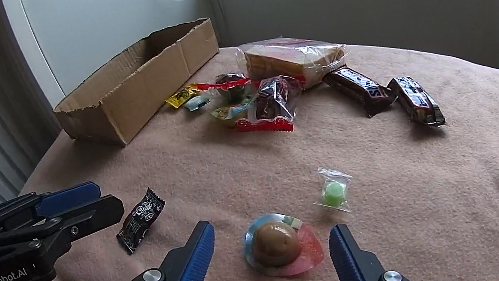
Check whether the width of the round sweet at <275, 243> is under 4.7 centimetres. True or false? true
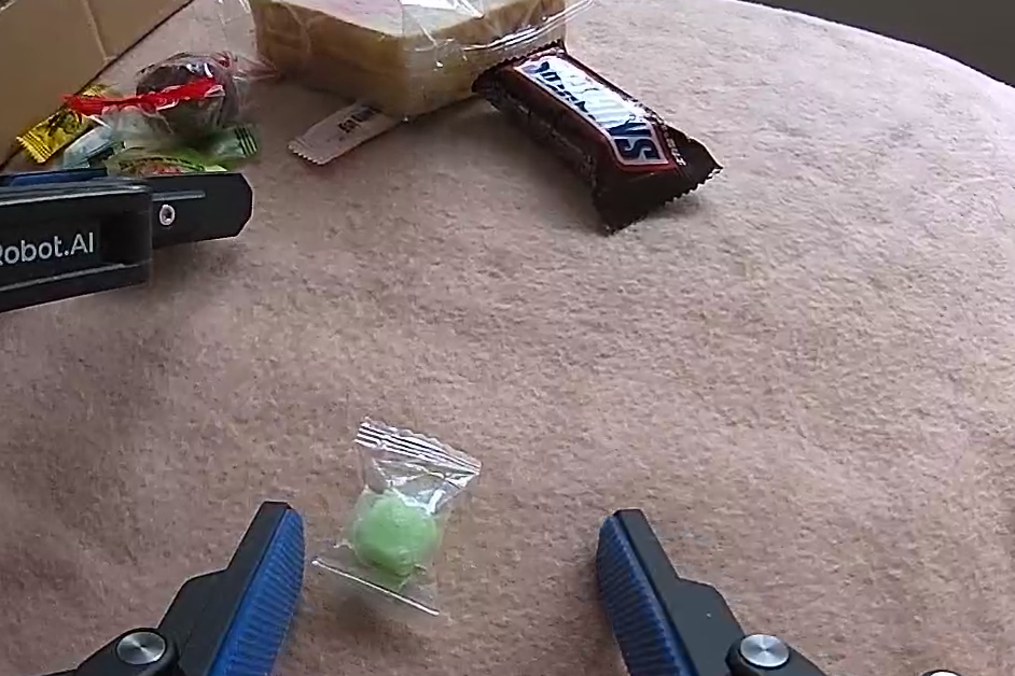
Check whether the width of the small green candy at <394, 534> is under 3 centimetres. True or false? true
